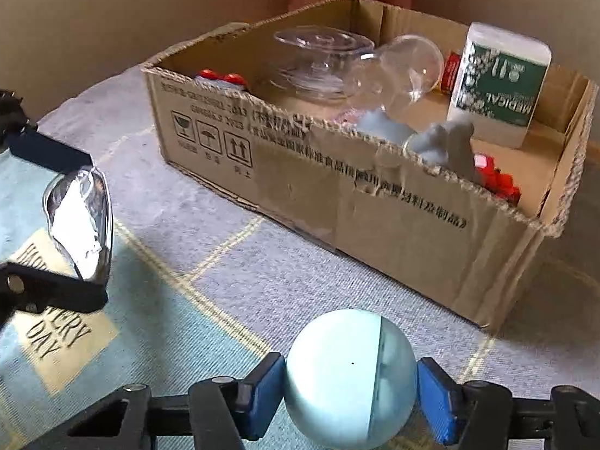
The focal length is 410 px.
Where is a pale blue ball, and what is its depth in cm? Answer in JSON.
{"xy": [333, 375], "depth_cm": 12.1}
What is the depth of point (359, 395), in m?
0.117
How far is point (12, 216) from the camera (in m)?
0.227
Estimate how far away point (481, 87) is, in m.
0.262
